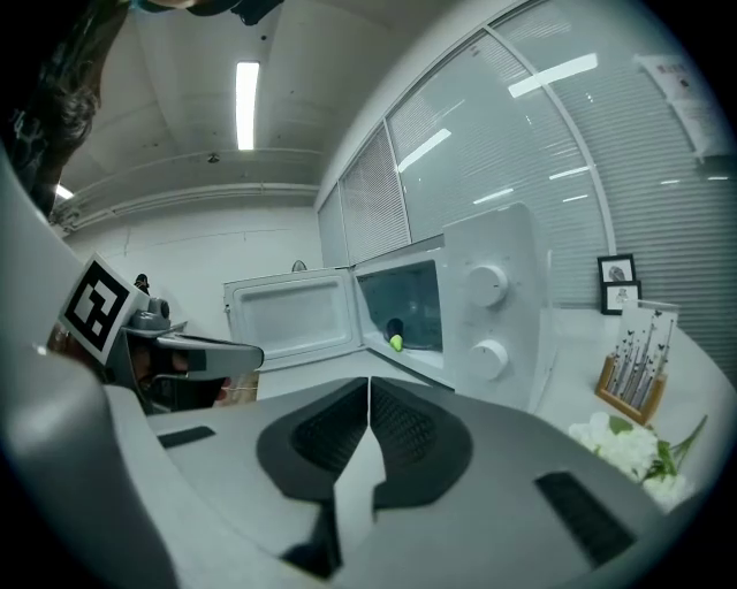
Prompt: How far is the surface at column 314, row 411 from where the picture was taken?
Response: 6.4 cm or so.

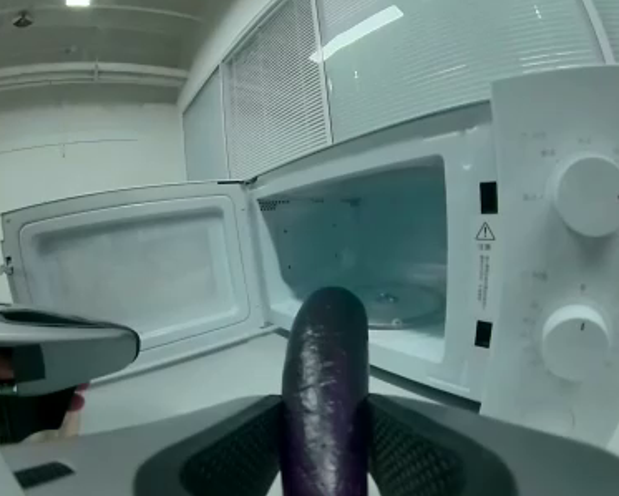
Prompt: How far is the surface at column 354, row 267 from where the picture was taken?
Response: 54.9 cm or so.

